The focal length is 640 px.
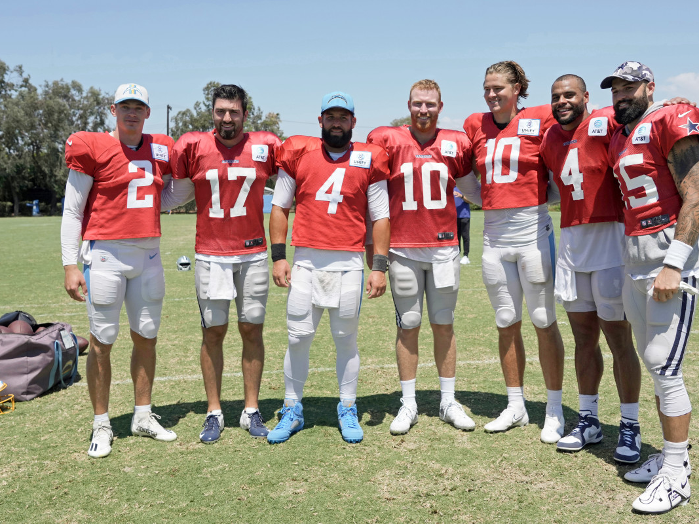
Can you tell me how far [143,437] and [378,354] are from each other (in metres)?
2.66

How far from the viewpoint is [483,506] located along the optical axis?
326cm

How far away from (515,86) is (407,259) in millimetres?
1414

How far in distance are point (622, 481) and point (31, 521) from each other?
123 inches

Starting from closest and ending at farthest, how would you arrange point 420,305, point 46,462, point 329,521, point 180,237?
point 329,521 < point 46,462 < point 420,305 < point 180,237

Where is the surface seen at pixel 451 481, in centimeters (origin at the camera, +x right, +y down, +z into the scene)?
(57, 123, 356)

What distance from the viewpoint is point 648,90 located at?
3512mm

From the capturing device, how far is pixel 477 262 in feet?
44.1

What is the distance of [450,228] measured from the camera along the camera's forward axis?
4513mm

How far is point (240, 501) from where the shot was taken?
3.37m

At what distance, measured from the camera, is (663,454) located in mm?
3404

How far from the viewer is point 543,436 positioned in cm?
412

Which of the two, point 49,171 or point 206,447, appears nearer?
point 206,447

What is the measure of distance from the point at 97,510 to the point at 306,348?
163 centimetres

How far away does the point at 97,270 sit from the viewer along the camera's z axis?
4129mm

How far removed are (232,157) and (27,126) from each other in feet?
180

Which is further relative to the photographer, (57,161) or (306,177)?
(57,161)

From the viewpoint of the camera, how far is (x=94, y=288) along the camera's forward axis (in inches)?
162

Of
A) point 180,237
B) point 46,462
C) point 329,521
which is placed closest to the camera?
point 329,521

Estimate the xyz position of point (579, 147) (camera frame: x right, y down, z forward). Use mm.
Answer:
(1421, -710, 3898)

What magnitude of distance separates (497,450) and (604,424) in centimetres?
94

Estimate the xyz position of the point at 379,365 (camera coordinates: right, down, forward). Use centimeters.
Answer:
(29, 98, 601)

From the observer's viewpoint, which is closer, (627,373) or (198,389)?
(627,373)
